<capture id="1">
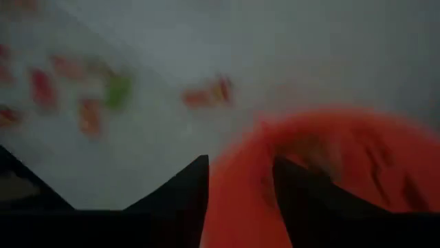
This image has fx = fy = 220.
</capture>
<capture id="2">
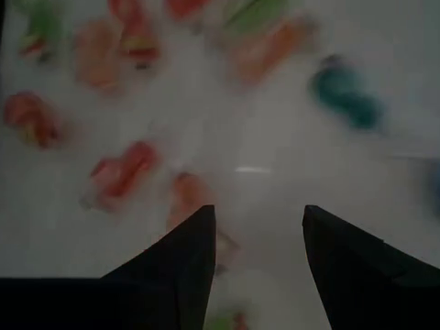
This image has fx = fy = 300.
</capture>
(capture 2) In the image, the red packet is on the left.
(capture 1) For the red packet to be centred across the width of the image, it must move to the right.
